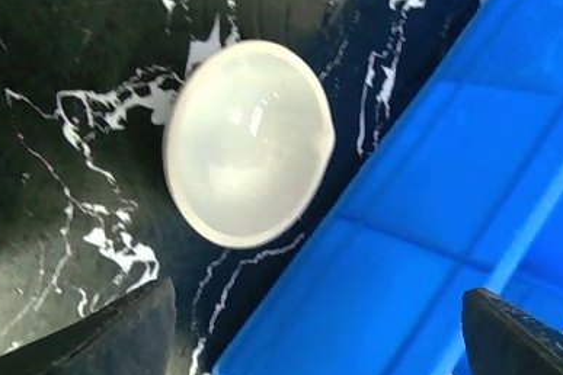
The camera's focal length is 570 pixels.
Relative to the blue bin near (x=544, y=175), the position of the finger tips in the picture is lower.
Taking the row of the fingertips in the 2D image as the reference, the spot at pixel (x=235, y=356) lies below it.
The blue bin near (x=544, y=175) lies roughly 0.10 m from the fingertips.
